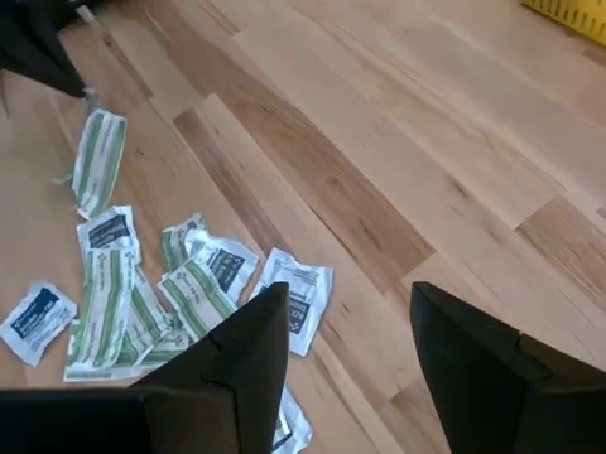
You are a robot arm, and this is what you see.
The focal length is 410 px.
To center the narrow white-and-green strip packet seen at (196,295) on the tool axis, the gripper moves 0.09m to the left and 0.08m down.
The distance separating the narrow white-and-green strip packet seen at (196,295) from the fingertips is 0.19m.
